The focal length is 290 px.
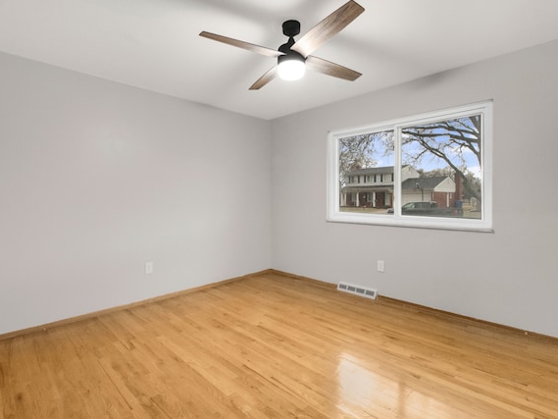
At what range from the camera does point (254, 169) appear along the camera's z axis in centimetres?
449

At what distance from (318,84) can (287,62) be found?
1.29 metres

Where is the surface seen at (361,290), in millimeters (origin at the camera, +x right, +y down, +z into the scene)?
(995, 987, 3590)

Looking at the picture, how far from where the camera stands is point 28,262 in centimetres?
253

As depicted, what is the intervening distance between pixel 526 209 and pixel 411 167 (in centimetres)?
112

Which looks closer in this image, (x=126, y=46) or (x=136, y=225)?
(x=126, y=46)

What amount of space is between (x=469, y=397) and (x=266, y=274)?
3.11 m

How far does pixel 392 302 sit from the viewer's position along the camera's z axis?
3356 millimetres

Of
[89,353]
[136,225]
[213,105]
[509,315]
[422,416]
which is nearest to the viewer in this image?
[422,416]

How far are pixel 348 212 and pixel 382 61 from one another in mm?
1869

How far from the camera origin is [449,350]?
233cm

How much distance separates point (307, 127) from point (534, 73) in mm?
2408

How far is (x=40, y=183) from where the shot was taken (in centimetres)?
258

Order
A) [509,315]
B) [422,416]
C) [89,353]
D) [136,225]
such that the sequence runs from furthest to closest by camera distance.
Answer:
[136,225] > [509,315] > [89,353] > [422,416]

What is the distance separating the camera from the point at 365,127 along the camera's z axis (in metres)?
3.66

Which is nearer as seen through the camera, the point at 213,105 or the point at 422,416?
the point at 422,416

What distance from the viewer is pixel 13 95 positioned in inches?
95.9

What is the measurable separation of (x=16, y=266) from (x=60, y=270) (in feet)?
1.07

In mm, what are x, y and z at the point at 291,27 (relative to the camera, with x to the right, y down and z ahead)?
(87, -1283, 2070)

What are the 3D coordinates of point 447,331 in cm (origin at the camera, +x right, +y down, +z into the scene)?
(150, 108, 266)

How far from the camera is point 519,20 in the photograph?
7.01 feet

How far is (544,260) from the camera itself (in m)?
2.51

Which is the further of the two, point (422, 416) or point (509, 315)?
point (509, 315)
